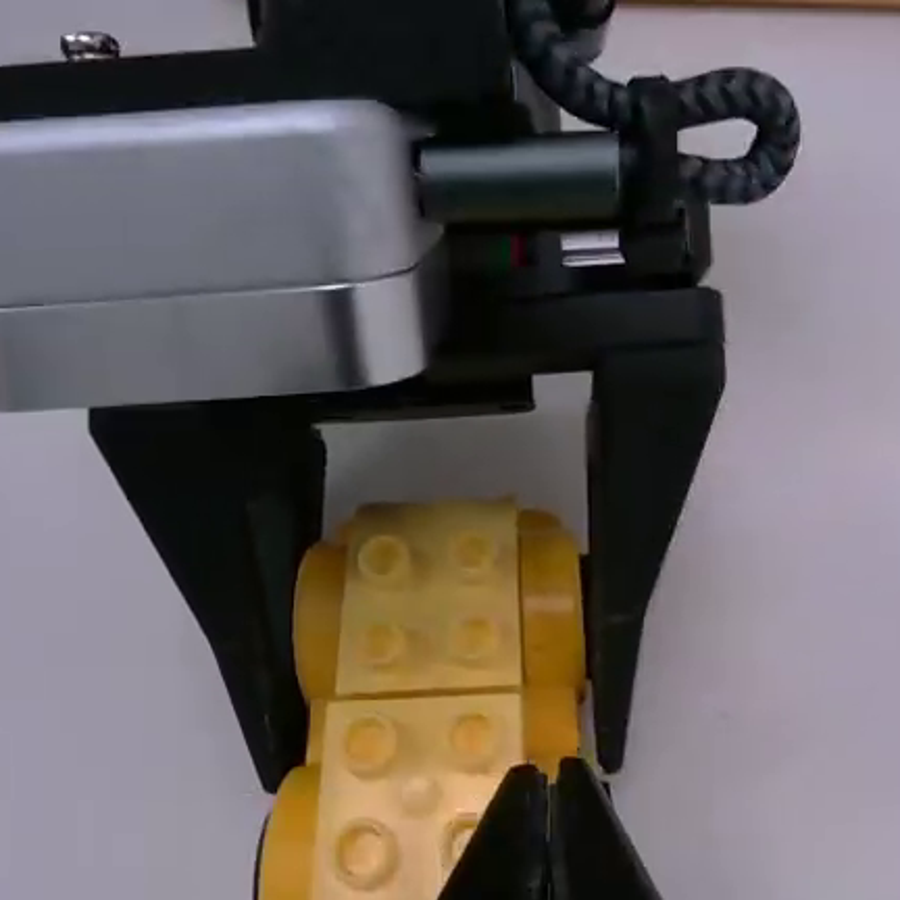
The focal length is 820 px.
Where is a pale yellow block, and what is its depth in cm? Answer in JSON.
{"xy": [430, 613], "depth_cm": 14.6}
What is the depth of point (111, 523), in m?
0.199
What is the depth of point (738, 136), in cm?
29.9
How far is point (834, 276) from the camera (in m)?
0.261
